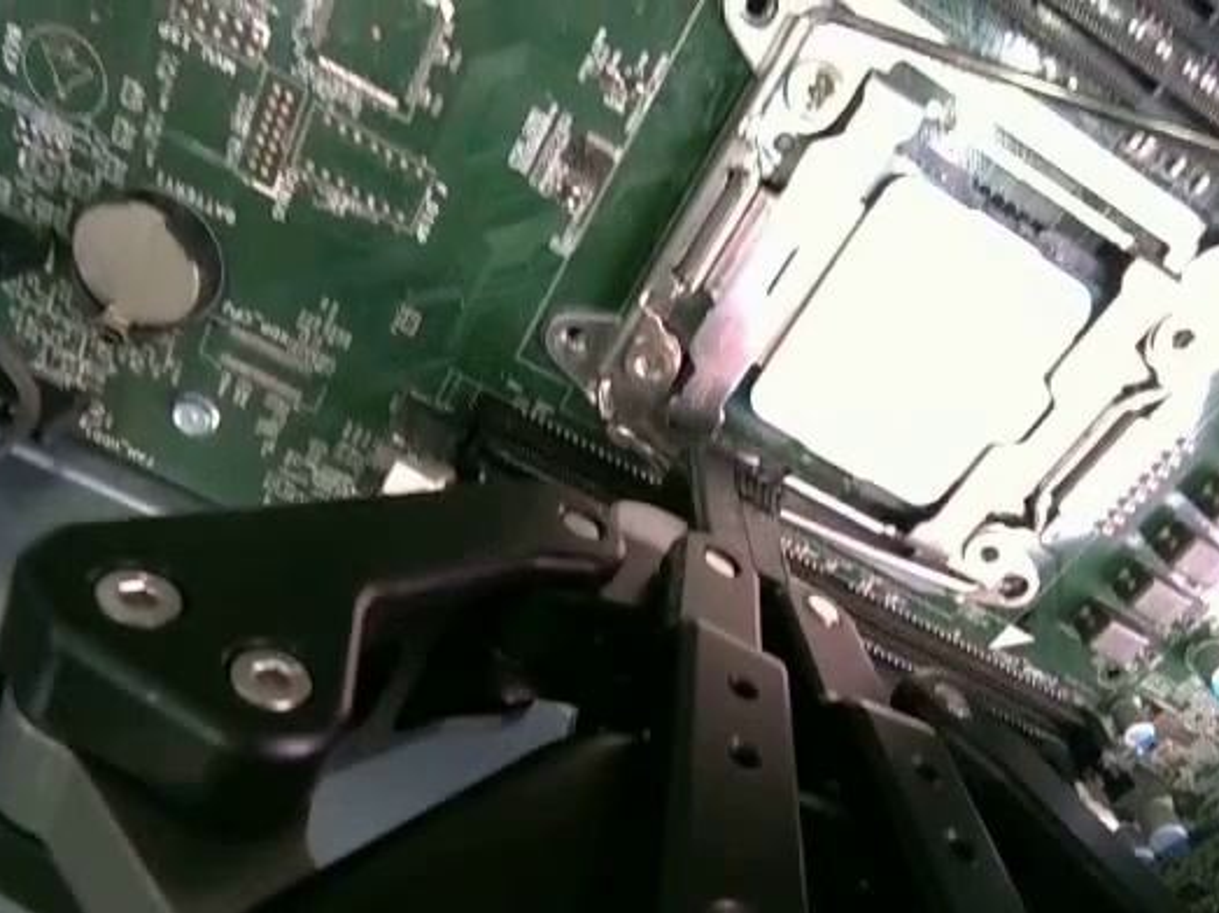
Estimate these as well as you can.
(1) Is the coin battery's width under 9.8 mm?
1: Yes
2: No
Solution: 2
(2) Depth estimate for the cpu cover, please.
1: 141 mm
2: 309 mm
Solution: 1
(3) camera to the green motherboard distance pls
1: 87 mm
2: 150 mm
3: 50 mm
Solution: 2
